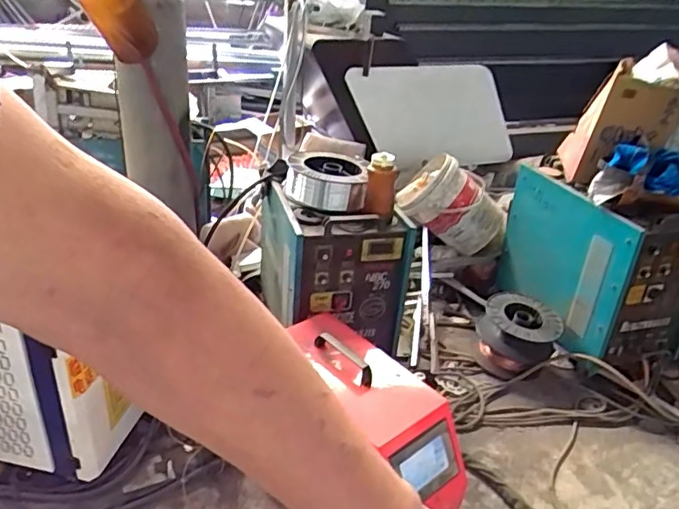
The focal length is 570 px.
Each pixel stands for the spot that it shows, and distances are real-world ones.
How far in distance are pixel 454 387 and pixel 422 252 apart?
0.762 meters

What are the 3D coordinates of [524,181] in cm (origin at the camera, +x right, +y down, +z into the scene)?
(70.7, -28.1, 226.5)

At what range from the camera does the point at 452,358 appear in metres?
2.116

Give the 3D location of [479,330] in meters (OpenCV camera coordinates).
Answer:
(0.525, 0.287, 2.217)

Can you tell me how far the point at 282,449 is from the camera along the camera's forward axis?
32.4cm

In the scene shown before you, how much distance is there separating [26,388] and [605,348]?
1.765m

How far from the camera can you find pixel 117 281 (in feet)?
0.896

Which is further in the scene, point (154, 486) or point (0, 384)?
point (154, 486)

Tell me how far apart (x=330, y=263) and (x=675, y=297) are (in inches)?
45.78

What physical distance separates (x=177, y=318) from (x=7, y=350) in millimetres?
1204

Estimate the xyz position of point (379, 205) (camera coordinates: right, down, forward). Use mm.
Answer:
(122, -152, 1795)

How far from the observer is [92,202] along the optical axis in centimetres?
26.2

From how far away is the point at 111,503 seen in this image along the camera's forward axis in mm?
1477

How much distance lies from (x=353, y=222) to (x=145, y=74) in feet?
2.387

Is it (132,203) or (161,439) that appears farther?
(161,439)

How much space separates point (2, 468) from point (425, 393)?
1148 millimetres

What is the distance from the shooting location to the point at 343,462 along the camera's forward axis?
0.336 meters

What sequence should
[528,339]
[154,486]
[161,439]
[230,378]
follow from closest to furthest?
1. [230,378]
2. [154,486]
3. [161,439]
4. [528,339]

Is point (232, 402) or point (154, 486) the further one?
point (154, 486)

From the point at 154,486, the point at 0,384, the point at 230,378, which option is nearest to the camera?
the point at 230,378

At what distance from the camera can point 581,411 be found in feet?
6.311

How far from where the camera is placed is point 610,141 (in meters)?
1.947

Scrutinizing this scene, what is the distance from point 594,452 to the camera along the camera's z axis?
1.821 m
